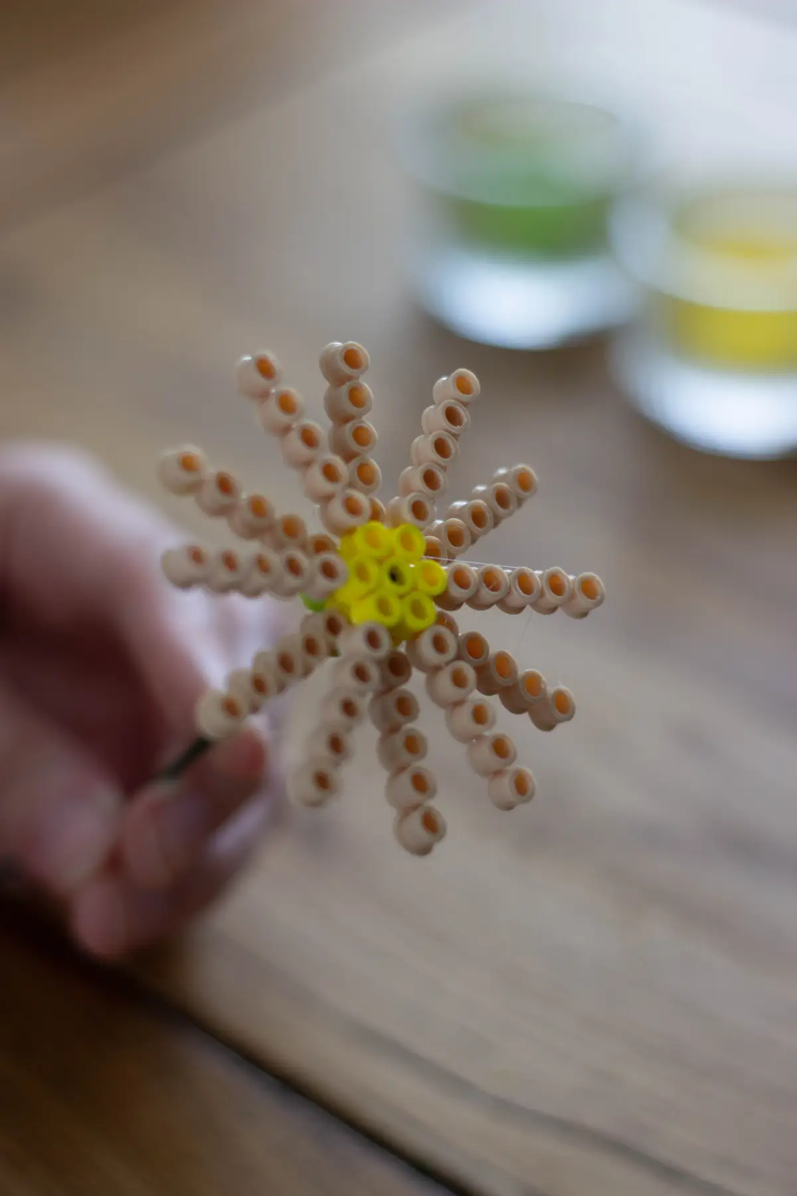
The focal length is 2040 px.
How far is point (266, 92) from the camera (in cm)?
63.4
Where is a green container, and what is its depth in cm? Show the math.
Position in the image: (519, 214)
Endpoints: (499, 97), (538, 346)
Apparent size = √((538 − 499)² + (346 − 97)²) = 252 px
Physical size ≈ 6.3 cm
Distance = focal length × physical size / apparent size = 2040 × 6.3 / 252 = 51.0 cm
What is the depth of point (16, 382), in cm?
49.1
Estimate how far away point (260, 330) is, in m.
0.51
